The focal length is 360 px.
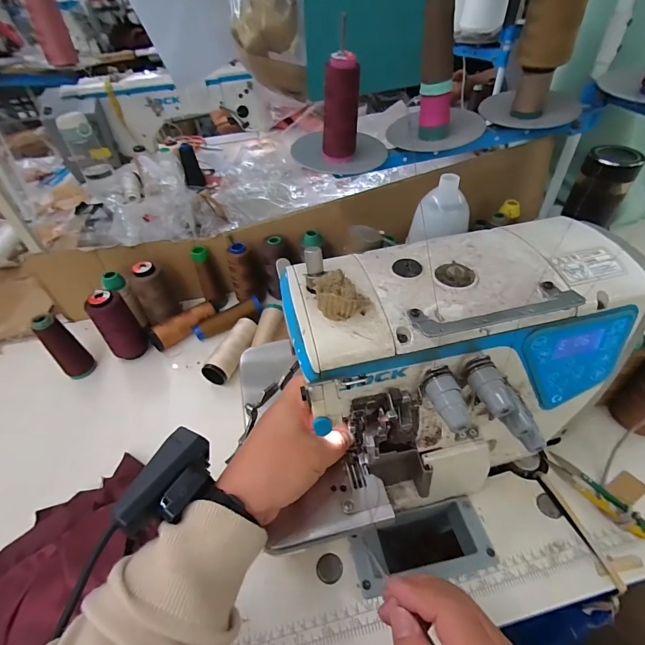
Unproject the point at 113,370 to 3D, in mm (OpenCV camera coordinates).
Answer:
(-319, 73, 550)

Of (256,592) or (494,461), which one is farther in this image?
(494,461)

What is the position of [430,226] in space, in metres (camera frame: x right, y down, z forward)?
(0.115, -0.103, 0.385)

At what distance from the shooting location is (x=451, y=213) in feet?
1.24

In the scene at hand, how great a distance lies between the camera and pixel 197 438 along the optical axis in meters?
0.26

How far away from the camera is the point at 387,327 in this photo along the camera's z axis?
255 mm

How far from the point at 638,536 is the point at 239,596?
1.286 ft

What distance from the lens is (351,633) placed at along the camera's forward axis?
1.059ft

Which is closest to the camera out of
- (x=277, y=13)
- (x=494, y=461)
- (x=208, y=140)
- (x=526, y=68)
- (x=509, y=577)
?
(x=509, y=577)

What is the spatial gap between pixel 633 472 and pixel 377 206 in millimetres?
484

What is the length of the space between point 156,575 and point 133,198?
0.91 m

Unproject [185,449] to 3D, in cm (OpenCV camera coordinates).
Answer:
(-9.7, 9.0, 25.7)

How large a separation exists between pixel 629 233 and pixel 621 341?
24.17 inches

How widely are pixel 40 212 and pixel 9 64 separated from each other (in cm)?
30.9

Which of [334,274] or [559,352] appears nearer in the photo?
[334,274]

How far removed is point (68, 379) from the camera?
53.2cm

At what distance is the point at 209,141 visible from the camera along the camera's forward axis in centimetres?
118.7

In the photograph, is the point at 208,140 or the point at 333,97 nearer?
the point at 333,97

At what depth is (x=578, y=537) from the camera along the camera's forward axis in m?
0.36

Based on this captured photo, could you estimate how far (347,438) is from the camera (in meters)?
0.32

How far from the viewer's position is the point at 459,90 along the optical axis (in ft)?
3.68

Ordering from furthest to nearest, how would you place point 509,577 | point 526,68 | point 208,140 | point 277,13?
1. point 208,140
2. point 277,13
3. point 526,68
4. point 509,577

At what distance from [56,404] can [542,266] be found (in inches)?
24.67
